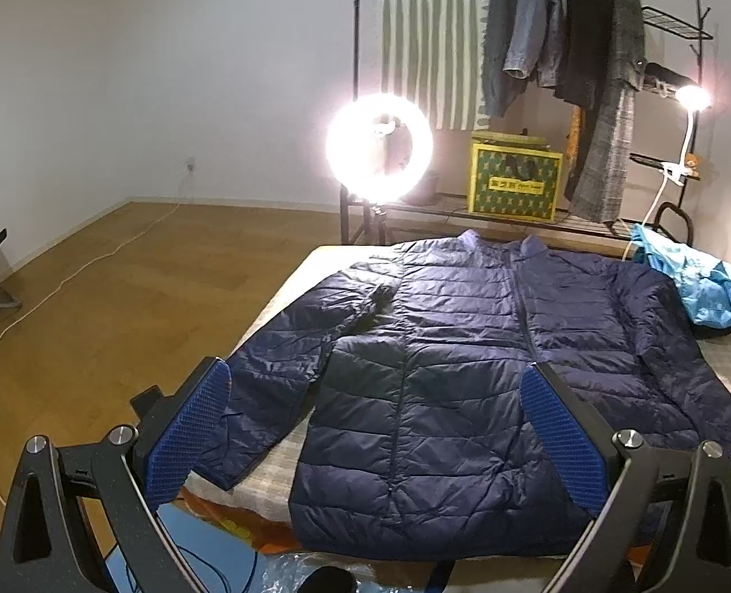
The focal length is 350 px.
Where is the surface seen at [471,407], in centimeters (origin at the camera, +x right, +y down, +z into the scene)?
(13.3, 14.3, 41.5)

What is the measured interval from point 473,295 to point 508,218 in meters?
0.69

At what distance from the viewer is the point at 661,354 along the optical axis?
421 millimetres

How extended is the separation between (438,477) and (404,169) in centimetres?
72.5

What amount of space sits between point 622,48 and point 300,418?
1.22 m

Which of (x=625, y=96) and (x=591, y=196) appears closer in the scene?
(x=625, y=96)

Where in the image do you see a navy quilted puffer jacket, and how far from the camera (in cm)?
(461, 359), 48.5 cm

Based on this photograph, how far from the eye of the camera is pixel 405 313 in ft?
1.98

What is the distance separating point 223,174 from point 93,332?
4.338ft

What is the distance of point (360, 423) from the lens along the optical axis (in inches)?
16.49

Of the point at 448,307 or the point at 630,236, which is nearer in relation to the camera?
the point at 448,307

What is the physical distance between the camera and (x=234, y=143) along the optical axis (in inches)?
74.07

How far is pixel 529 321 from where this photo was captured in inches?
22.06

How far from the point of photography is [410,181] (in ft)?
2.82

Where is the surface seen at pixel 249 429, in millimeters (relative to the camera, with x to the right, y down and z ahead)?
(-154, 180, 427)

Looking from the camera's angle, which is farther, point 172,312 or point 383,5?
point 172,312

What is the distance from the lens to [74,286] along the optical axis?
1.40m

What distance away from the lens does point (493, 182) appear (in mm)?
1120
